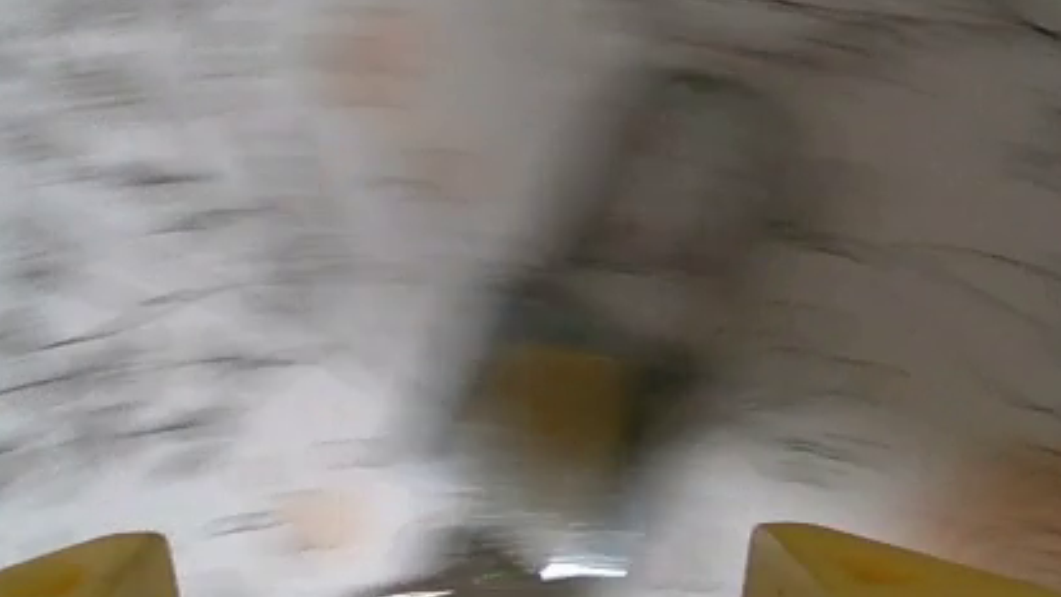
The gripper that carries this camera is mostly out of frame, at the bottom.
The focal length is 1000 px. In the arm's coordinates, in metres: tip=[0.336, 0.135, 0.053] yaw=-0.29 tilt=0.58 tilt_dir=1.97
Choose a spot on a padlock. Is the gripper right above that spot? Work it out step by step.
Padlock: pixel (557, 406)
Where the gripper would land: (575, 466)
Offset right in the picture ≈ -0.002 m
Offset up in the picture ≈ 0.008 m
Picture right, in the arm's axes = (cos(yaw), sin(yaw)) = (cos(-0.29), sin(-0.29)) = (0.958, -0.286)
Picture up, in the arm's axes = (-sin(yaw), cos(yaw)) = (0.286, 0.958)
Move = offset right × picture right + offset up × picture up = -0.002 × (0.958, -0.286) + 0.008 × (0.286, 0.958) = (0.000, 0.008) m
Target = tip + move = (0.336, 0.135) + (0.000, 0.008) = (0.336, 0.143) m
Length of the move = √(0.000² + 0.008²) = 0.008 m
Lined up (within 0.02 m)? 0.008 < 0.02, so yes
